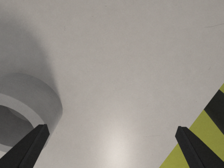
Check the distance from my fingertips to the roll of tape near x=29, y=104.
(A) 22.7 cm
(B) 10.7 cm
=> B
